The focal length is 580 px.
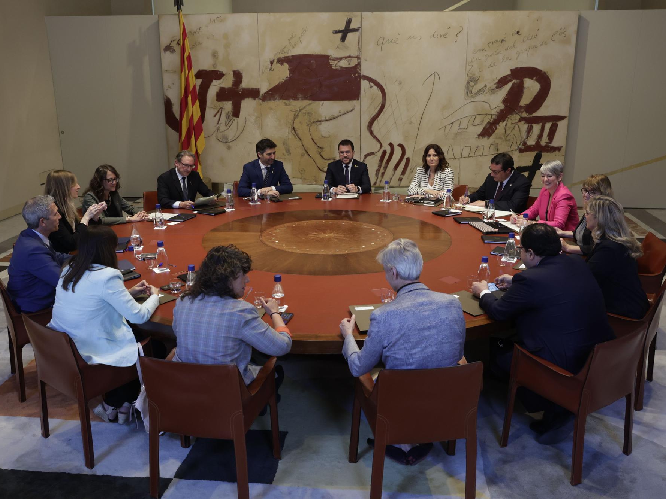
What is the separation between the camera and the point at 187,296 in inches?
105

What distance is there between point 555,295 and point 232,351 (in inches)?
64.0

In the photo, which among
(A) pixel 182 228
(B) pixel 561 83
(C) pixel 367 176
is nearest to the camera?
(A) pixel 182 228

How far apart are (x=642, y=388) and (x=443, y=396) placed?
173 centimetres

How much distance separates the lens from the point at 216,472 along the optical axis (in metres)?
2.97

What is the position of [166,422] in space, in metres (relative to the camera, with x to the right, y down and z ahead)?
(-0.76, 0.79, 2.62)

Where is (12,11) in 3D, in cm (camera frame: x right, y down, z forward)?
(-459, -341, 822)

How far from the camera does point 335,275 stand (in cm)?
370

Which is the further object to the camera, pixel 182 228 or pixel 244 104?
pixel 244 104

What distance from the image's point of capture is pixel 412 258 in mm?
2651

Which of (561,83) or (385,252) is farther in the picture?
(561,83)

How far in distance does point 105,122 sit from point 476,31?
594 centimetres

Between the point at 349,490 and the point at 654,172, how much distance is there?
8.02 meters

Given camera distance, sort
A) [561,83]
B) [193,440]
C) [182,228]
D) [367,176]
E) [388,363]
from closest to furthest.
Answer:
1. [388,363]
2. [193,440]
3. [182,228]
4. [367,176]
5. [561,83]

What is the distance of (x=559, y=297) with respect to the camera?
293 centimetres

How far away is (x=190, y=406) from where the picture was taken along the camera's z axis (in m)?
2.54

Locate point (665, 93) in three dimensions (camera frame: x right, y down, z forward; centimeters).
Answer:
(483, -228, 850)

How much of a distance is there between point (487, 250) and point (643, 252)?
3.76 feet

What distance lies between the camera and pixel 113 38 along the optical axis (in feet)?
29.3

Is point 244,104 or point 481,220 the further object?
point 244,104

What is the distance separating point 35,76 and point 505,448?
28.9ft

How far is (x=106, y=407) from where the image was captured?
3418mm

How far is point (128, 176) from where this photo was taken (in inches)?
378
